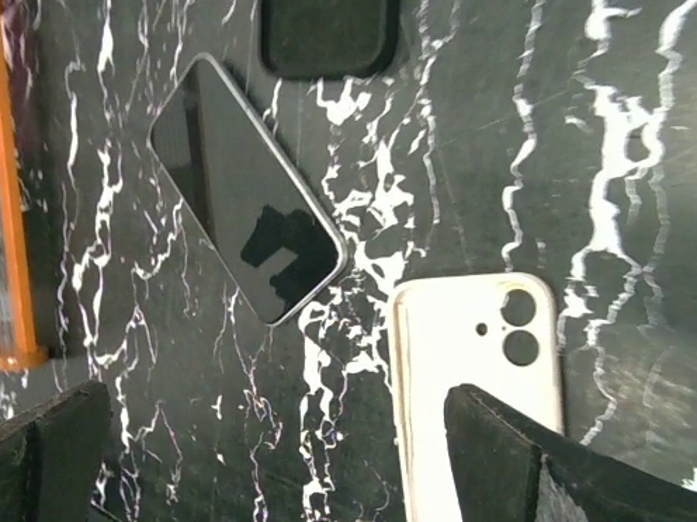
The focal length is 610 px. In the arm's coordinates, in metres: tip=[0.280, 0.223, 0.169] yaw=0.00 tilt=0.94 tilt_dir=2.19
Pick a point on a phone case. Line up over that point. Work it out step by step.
Phone case: at (464, 320)
Where the gripper would land: (499, 319)
Error right in the picture: about -0.016 m
Error up in the picture: about -0.002 m
Picture right, in the arm's axes = (cos(yaw), sin(yaw)) = (cos(0.00), sin(0.00)) = (1.000, 0.000)
Picture up, in the arm's axes = (-sin(yaw), cos(yaw)) = (0.000, 1.000)
Move = error right * picture right + error up * picture up = -0.016 * (1.000, 0.000) + (-0.002) * (0.000, 1.000) = (-0.016, -0.002) m
Goal = tip + move = (0.280, 0.223) + (-0.016, -0.002) = (0.264, 0.221) m
Length of the move = sqrt((-0.016)^2 + (-0.002)^2) = 0.016 m
Already lined up (within 0.02 m)? 0.016 < 0.02, so yes
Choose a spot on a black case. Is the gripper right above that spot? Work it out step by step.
Black case: at (328, 18)
Where the gripper would land: (499, 319)
Error right in the picture: about -0.087 m
Error up in the picture: about 0.141 m
Picture right, in the arm's axes = (cos(yaw), sin(yaw)) = (cos(0.00), sin(0.00)) = (1.000, 0.000)
Picture up, in the arm's axes = (-sin(yaw), cos(yaw)) = (0.000, 1.000)
Move = error right * picture right + error up * picture up = -0.087 * (1.000, 0.000) + 0.141 * (0.000, 1.000) = (-0.087, 0.141) m
Goal = tip + move = (0.280, 0.223) + (-0.087, 0.141) = (0.193, 0.364) m
Length of the move = sqrt((-0.087)^2 + 0.141^2) = 0.166 m
Lined up (within 0.02 m)? 0.166 >= 0.02, so no
